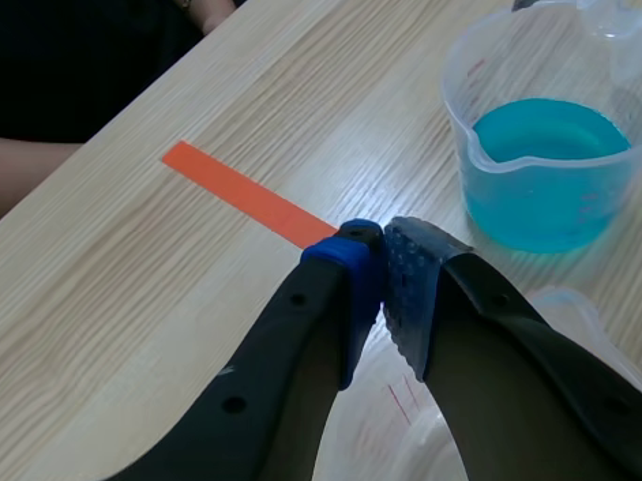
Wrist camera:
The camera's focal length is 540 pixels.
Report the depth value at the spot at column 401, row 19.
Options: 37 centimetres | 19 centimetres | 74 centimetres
37 centimetres
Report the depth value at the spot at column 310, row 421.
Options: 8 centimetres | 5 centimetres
8 centimetres
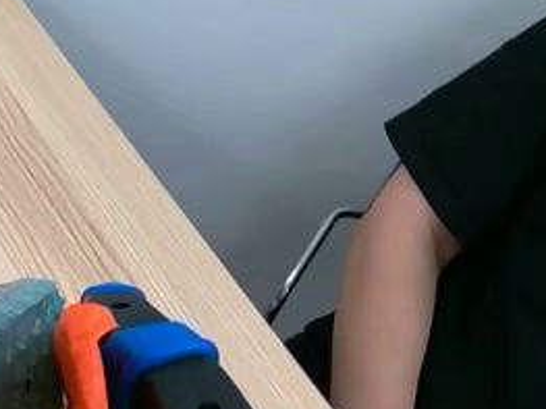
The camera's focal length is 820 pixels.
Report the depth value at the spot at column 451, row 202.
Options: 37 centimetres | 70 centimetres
70 centimetres
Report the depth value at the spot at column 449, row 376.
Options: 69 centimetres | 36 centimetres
69 centimetres
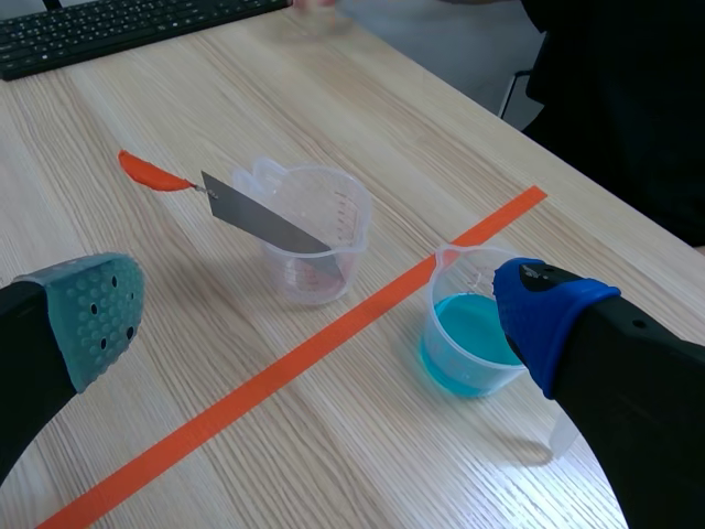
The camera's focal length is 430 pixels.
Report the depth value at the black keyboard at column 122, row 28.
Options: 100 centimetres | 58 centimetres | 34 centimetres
58 centimetres
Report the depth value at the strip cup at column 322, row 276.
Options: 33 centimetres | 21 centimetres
33 centimetres
